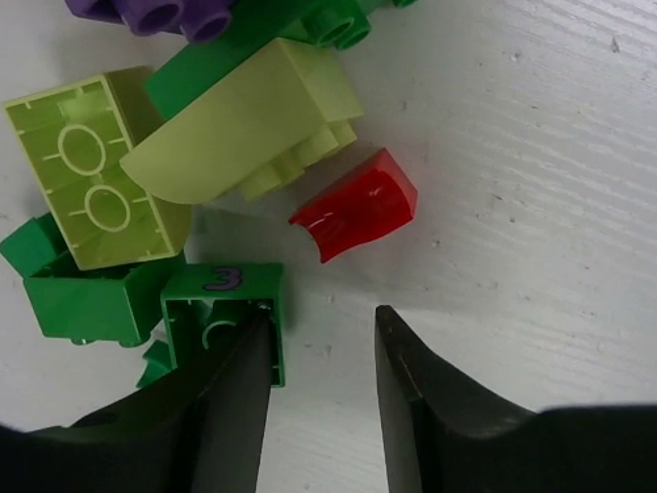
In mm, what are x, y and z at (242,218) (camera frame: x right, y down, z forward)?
(-25, -8, 154)

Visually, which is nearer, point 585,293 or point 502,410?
point 502,410

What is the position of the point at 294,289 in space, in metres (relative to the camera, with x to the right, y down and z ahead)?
(-0.010, 0.013, 0.161)

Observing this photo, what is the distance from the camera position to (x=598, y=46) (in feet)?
0.380

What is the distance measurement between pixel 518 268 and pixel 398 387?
0.227 feet

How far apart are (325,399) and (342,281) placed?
0.047m

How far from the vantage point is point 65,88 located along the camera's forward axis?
0.403ft

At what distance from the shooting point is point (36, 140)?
0.435ft

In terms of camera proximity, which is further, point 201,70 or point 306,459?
point 306,459

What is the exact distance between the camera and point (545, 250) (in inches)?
5.46

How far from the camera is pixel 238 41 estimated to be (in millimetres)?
100

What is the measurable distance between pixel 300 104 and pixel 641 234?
95 mm

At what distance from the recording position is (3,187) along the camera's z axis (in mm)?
167

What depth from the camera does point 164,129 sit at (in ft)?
0.362

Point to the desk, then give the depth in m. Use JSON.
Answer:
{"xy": [576, 195], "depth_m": 0.131}

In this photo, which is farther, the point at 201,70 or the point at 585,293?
the point at 585,293

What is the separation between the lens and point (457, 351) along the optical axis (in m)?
0.158

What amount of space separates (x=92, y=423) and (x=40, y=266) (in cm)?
10.1
